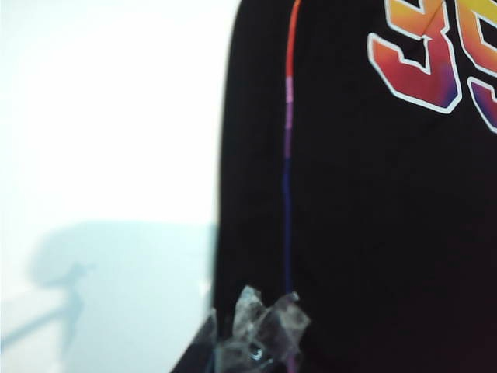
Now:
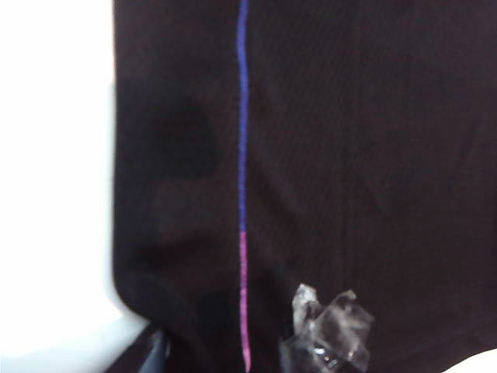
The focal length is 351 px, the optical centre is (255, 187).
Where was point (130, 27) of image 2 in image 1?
[223, 185]
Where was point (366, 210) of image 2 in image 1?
[371, 296]
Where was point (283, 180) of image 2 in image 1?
[306, 269]
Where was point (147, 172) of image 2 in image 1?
[226, 258]
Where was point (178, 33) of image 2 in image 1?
[246, 186]
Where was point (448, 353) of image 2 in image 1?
out of view
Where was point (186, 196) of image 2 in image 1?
[247, 273]
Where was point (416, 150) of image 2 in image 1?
[409, 255]
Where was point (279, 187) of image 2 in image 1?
[303, 273]
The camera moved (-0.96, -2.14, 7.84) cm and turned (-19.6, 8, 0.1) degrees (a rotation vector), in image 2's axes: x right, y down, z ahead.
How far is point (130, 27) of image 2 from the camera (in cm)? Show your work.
Match in image 1: (223, 185)
Lens distortion: small
Without the rotation = (223, 185) rotated by (19.6, -8, -0.1) degrees = (168, 58)
Shift in x = 168 − 130 = 38 px
Pixels from centre = 168 − 255 = -87 px
Depth = (focal length × move right − pixels from centre × move ahead) / shift = (351 × (-0.96) − (-87) × 7.84) / 38 = (-336.96 − (-682.08)) / 38 = 345.12 / 38 = 9.1 cm
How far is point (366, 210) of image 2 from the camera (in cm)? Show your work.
Match in image 1: (371, 296)
Lens distortion: small
Without the rotation = (371, 296) rotated by (19.6, -8, -0.1) degrees = (315, 171)
Shift in x = 315 − 366 = -51 px
Pixels from centre = 315 − 255 = 60 px
Depth = (focal length × move right − pixels from centre × move ahead) / shift = (351 × (-0.96) − 60 × 7.84) / (-51) = (-336.96 − 470.4) / (-51) = -807.36 / (-51) = 15.8 cm
